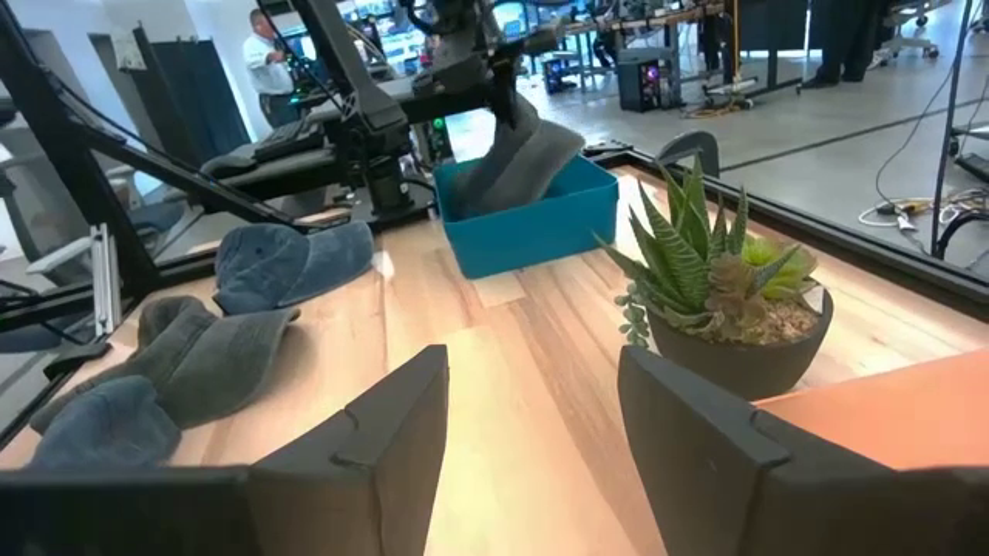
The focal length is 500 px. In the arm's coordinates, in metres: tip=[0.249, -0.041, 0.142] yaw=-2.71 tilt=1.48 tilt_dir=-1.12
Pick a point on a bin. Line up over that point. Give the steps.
Bin: at (533, 224)
Where the gripper would land: below the image
Error right in the image ≈ 0.011 m
Error up in the image ≈ 0.390 m
Image right, in the arm's axes = (cos(yaw), sin(yaw)) = (cos(-2.71), sin(-2.71)) = (-0.908, -0.418)
Image up, in the arm's axes = (-sin(yaw), cos(yaw)) = (0.418, -0.908)
Move = error right · image right + error up · image up = 0.011 · (-0.908, -0.418) + 0.390 · (0.418, -0.908) = (0.153, -0.359) m
Target = tip + move = (0.249, -0.041) + (0.153, -0.359) = (0.402, -0.400) m
Length of the move = √(0.153² + (-0.359)²) = 0.390 m
Lined up before the move (within 0.02 m)? 0.390 ≥ 0.02, so no
